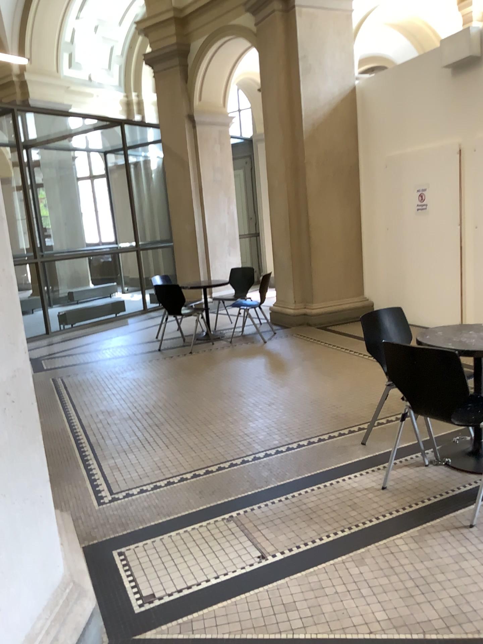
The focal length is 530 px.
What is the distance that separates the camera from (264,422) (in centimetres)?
386

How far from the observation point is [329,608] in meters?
1.98

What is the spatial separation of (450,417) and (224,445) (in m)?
1.55

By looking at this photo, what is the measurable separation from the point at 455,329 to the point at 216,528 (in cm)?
173

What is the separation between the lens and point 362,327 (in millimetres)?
3365

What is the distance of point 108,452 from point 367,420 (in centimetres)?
179

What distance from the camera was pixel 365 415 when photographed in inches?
152

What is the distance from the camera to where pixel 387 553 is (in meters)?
2.27

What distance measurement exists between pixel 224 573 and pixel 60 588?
706mm

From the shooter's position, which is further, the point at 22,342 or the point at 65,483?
the point at 65,483

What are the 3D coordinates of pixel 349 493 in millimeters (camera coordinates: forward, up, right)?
(2771, -898, 557)

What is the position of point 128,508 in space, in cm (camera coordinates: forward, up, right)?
(282, -99, -60)

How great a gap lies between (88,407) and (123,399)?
12.0 inches

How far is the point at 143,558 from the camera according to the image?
2367 millimetres

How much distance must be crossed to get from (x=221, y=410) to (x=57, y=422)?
1.26 m

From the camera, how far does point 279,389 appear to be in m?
4.53

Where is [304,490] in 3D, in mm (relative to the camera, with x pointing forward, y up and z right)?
(2838, -906, 329)

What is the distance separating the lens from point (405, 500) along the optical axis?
2.66 metres

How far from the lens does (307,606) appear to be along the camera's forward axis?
78.8 inches
